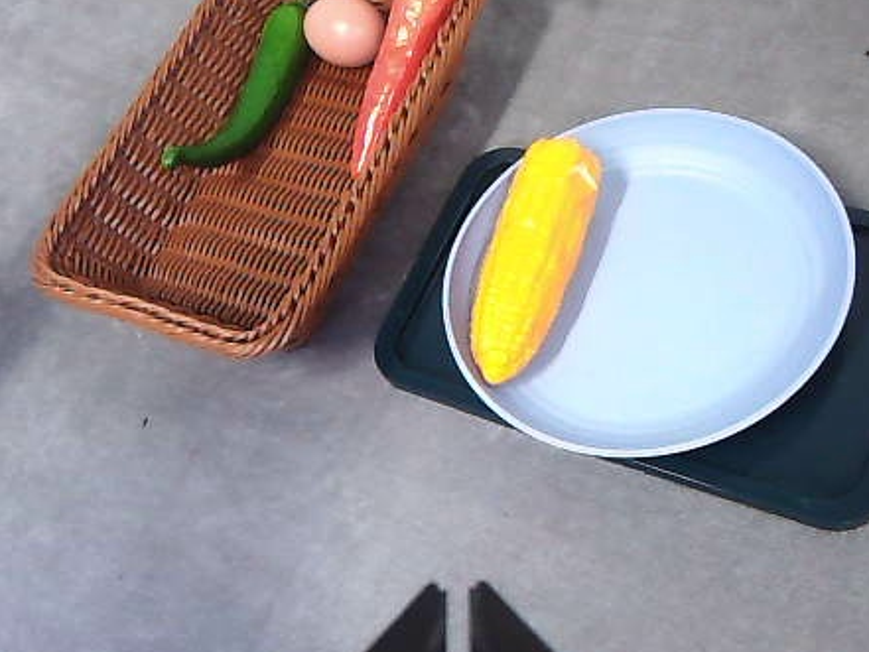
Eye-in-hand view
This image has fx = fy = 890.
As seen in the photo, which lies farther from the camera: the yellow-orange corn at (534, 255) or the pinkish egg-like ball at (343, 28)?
the pinkish egg-like ball
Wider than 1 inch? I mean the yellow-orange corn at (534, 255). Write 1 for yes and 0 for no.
1
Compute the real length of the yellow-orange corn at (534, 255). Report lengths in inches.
5.2 inches
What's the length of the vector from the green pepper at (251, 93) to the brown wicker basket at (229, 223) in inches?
3.3 inches
